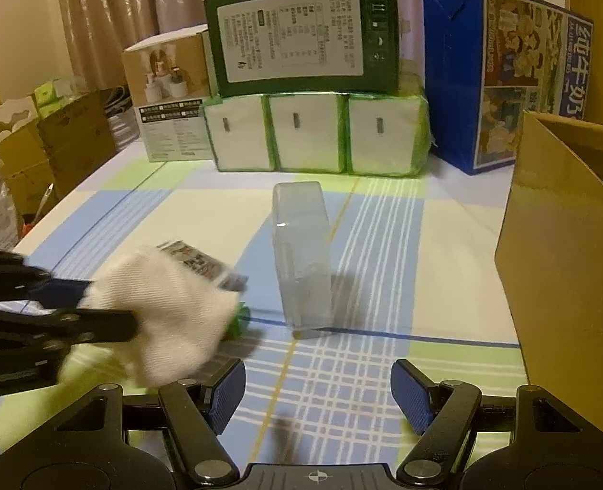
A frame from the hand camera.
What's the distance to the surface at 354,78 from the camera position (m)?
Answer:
About 0.340 meters
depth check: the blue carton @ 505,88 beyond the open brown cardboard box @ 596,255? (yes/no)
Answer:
Yes
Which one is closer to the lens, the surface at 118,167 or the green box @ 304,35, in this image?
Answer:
The green box @ 304,35
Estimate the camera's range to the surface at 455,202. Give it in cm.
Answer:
About 34.4 centimeters
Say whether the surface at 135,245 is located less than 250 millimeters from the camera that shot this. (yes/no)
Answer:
No
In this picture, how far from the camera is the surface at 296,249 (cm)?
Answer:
About 19.4 centimeters
